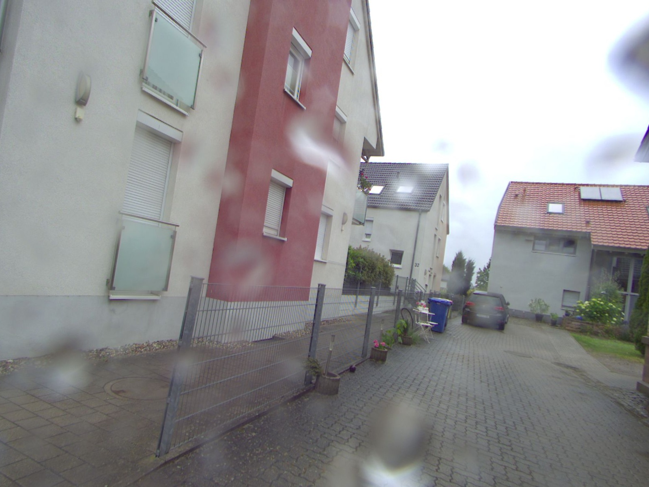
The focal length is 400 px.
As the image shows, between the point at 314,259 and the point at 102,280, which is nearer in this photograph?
the point at 102,280

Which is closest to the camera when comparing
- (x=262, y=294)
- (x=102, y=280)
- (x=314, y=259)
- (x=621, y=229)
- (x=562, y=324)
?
(x=102, y=280)

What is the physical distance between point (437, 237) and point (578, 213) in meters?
8.91

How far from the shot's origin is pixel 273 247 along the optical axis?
26.8 feet

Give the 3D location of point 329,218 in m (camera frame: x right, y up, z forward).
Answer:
(0.14, 0.74, 12.21)

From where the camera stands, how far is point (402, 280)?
1004 inches

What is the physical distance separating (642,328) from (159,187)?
55.4 ft

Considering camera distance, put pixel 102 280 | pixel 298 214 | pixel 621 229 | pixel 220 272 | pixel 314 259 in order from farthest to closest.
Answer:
pixel 621 229 > pixel 314 259 > pixel 298 214 > pixel 220 272 > pixel 102 280

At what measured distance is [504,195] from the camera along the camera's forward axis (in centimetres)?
3108

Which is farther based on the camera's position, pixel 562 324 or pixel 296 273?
pixel 562 324

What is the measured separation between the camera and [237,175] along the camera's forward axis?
7226 mm

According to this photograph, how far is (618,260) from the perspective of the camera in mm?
29155

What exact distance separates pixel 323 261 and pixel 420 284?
1551 centimetres

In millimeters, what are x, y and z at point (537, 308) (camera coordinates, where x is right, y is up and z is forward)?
(13668, -4054, 26396)

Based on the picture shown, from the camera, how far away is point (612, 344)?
697 inches

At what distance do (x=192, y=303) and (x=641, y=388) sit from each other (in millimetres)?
9462

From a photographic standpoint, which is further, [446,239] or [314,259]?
[446,239]

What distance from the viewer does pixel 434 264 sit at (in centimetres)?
2998

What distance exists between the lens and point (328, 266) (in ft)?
40.1

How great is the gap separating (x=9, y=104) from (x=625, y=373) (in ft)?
48.9

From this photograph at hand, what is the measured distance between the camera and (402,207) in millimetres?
25829

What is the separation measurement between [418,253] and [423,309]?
14.5m

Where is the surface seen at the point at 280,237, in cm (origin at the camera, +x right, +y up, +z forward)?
(-97, 12, 868)
